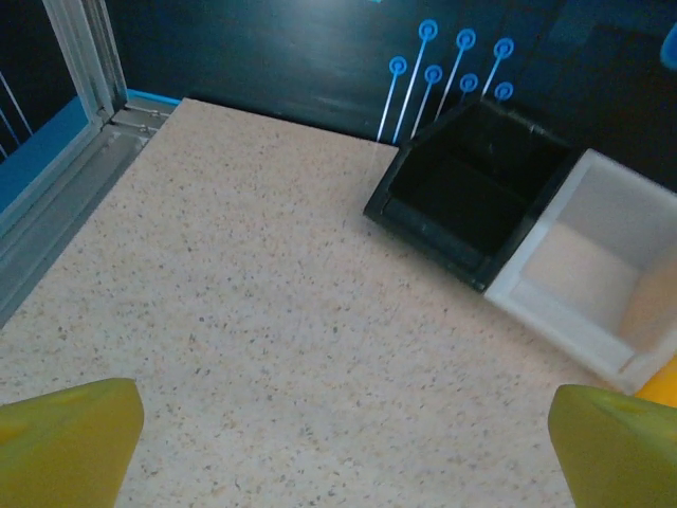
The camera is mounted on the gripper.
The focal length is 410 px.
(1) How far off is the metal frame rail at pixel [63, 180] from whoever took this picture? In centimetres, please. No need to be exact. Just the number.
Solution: 40
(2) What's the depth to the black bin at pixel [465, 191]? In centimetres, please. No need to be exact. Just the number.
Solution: 43
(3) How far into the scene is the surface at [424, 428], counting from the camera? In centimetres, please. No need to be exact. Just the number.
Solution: 28
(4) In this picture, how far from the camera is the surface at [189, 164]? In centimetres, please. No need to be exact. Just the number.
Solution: 40
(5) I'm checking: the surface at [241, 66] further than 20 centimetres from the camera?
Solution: yes
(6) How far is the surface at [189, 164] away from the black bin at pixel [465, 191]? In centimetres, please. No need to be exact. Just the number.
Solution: 28
